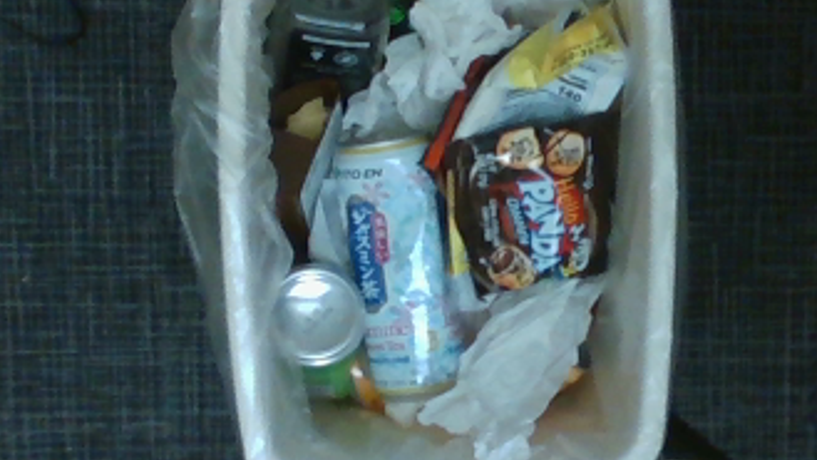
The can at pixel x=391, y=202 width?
0.043 m.
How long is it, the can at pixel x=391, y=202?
0.118 m.
